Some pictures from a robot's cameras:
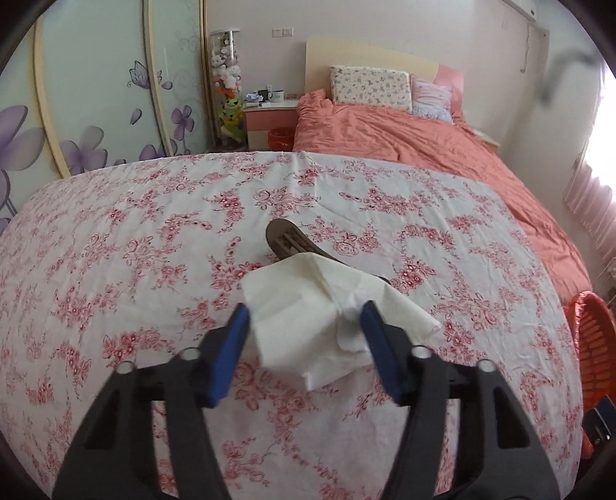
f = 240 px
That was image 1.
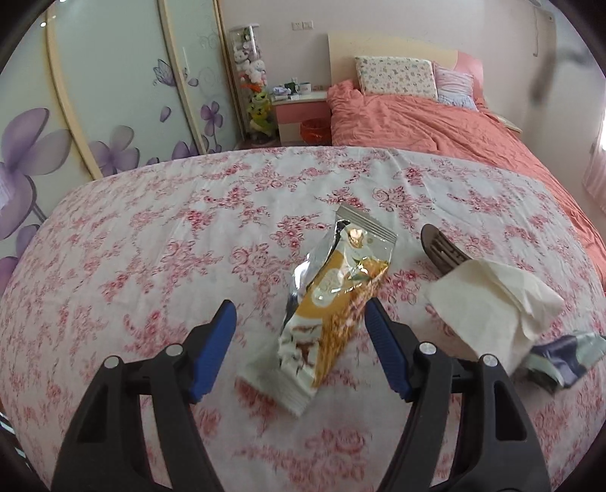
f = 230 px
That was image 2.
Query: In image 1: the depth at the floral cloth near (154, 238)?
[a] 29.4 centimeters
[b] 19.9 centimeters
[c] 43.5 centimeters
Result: [b] 19.9 centimeters
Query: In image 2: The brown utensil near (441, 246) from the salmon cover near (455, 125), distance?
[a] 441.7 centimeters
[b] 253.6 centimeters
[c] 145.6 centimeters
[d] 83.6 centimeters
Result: [c] 145.6 centimeters
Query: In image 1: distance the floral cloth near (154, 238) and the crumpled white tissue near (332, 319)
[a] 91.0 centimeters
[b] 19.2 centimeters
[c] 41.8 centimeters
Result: [b] 19.2 centimeters
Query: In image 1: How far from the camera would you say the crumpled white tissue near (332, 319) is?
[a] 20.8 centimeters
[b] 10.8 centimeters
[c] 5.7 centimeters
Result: [b] 10.8 centimeters
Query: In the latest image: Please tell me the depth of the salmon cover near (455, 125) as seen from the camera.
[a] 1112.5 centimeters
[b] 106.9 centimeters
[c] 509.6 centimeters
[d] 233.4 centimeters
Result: [b] 106.9 centimeters
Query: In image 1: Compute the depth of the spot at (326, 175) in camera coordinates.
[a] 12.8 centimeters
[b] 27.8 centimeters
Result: [b] 27.8 centimeters
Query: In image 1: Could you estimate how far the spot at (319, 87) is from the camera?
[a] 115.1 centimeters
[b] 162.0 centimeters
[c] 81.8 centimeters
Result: [b] 162.0 centimeters
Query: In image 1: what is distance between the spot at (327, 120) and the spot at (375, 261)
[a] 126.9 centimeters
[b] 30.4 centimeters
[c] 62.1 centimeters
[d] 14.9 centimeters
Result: [a] 126.9 centimeters
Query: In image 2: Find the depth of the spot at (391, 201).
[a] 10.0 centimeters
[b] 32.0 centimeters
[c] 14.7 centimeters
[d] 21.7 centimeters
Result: [d] 21.7 centimeters
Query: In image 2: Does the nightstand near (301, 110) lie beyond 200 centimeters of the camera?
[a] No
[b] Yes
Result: [a] No
